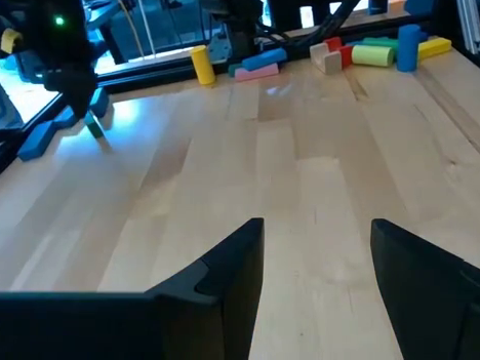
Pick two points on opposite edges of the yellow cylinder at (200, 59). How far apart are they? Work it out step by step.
Actual span: about 6.4 cm
Opposite edges: (197, 46), (208, 84)
Span in pixels = sqrt((208 - 197)^2 + (84 - 46)^2) = 40 px
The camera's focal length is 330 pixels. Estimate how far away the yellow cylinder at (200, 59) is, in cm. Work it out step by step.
Distance = focal length * actual span / span in pixels = 330 * 6.4 / 40 = 52.8 cm
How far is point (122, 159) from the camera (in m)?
0.442
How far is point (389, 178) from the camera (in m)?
0.327
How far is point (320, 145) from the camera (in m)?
0.390
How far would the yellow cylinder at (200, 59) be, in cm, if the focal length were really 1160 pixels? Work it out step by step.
Distance = focal length * actual span / span in pixels = 1160 * 6.4 / 40 = 185.6 cm
